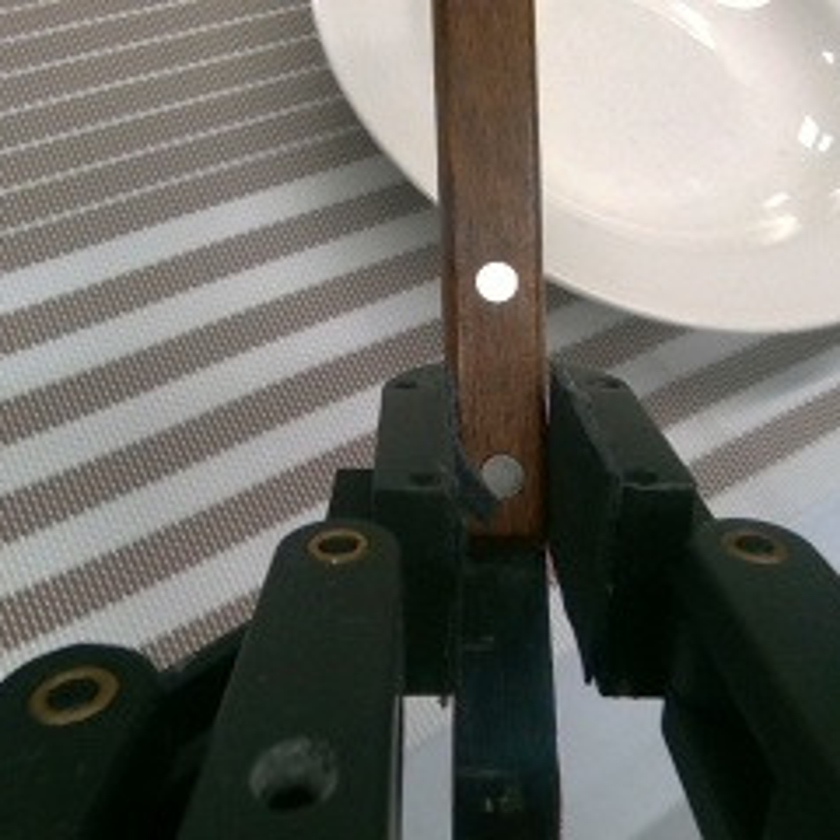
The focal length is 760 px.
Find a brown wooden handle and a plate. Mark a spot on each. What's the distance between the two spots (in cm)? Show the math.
Brown wooden handle: at (509, 358), depth ≈ 10.3 cm
Plate: at (764, 131), depth ≈ 25.5 cm
Difference in the image plane ≈ 13.7 cm
Depth difference = 25.5 − 10.3 = 15.2 cm
Distance = √(difference in the image plane² + depth difference²) = √(13.7² + 15.2²) = 20.5 cm
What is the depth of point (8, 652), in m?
0.164
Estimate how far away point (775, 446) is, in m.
0.221
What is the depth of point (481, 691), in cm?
9.2
